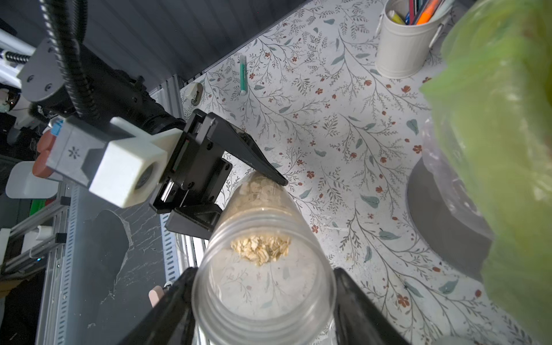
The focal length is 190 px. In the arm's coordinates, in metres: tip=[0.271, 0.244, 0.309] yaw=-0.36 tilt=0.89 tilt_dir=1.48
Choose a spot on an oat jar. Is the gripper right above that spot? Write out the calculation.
Oat jar: pixel (263, 292)
Where the gripper would land: (318, 261)
Gap right in the image ≈ -0.003 m
Gap up in the image ≈ -0.006 m
Image right, in the arm's axes = (cos(yaw), sin(yaw)) = (cos(-0.36), sin(-0.36)) = (0.936, -0.352)
Image up, in the arm's axes = (-sin(yaw), cos(yaw)) = (0.352, 0.936)
Move = gap right × image right + gap up × image up = -0.003 × (0.936, -0.352) + (-0.006) × (0.352, 0.936) = (-0.005, -0.005) m
Goal = tip + move = (0.271, 0.244) + (-0.005, -0.005) = (0.266, 0.239) m
Distance to move = √((-0.005)² + (-0.005)²) = 0.007 m
Lined up (within 0.02 m)? 0.007 < 0.02, so yes
